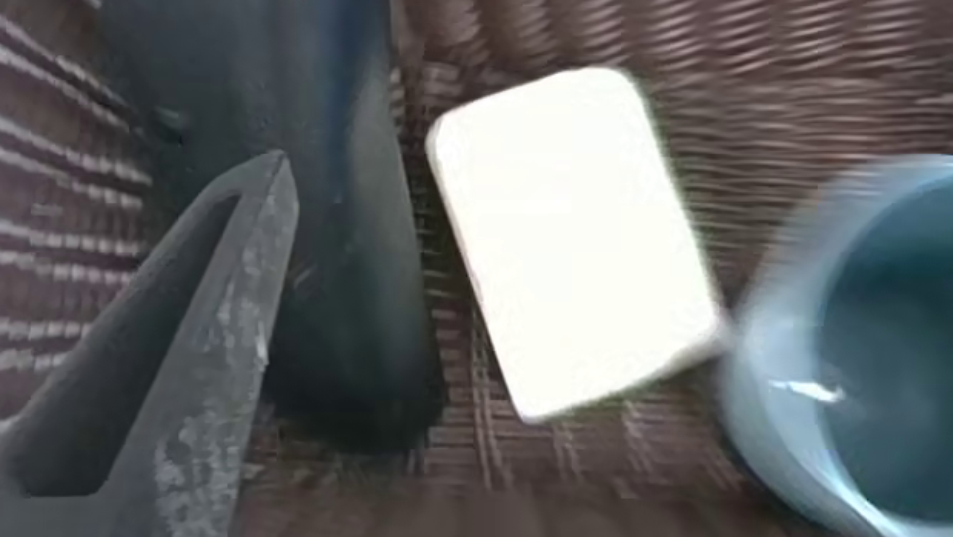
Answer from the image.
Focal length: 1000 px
Question: Let's figure out how wide the white soap block at column 561, row 197 is. In centimetres, please.
Answer: 6.4 centimetres.

Question: Can you estimate how long the white soap block at column 561, row 197 is? In centimetres, please.
Answer: 9.2 centimetres.

